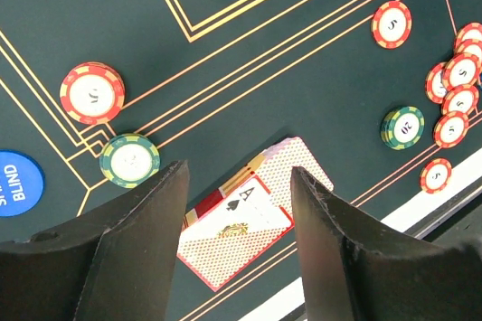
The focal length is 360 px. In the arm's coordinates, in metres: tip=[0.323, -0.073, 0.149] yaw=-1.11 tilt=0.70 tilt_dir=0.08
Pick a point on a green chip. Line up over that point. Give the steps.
Green chip: pixel (129, 159)
Where the gripper would land: (192, 112)
Offset right in the image ≈ -0.048 m
Offset up in the image ≈ -0.029 m
Image right, in the arm's axes = (cos(yaw), sin(yaw)) = (cos(-1.11), sin(-1.11)) = (0.445, -0.896)
Image up, in the arm's axes = (-sin(yaw), cos(yaw)) = (0.896, 0.445)
Move = offset right × image right + offset up × image up = -0.048 × (0.445, -0.896) + (-0.029) × (0.896, 0.445) = (-0.047, 0.030) m
Target = tip + move = (0.323, -0.073) + (-0.047, 0.030) = (0.276, -0.043) m
Distance to move = √((-0.047)² + 0.030²) = 0.056 m
Already lined up (within 0.02 m)? 0.056 ≥ 0.02, so no
